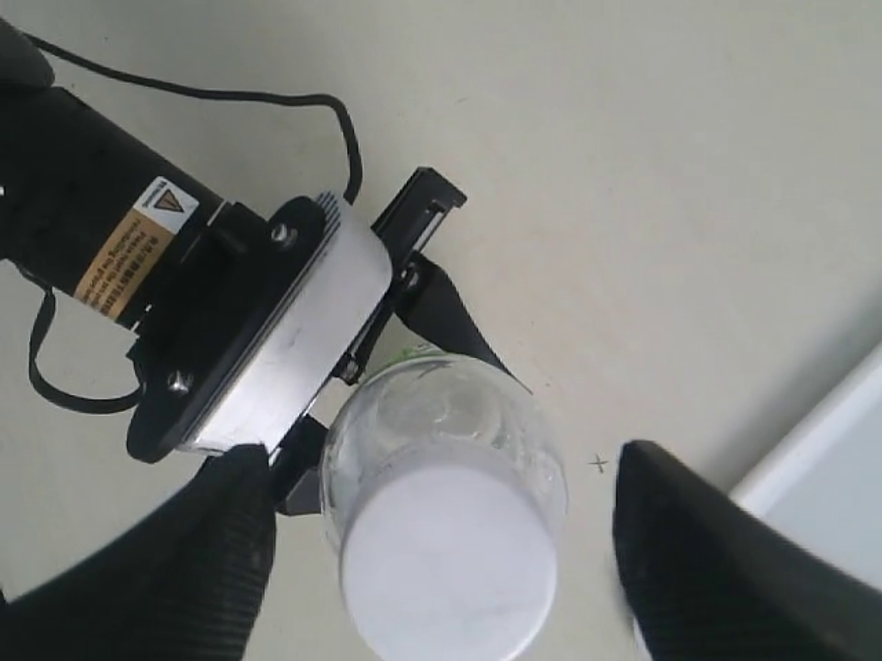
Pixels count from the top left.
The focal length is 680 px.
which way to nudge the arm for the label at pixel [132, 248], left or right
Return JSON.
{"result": "left"}
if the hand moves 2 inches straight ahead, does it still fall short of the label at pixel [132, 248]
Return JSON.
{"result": true}
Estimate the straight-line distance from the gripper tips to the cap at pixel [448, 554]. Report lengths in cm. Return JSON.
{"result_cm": 1.0}
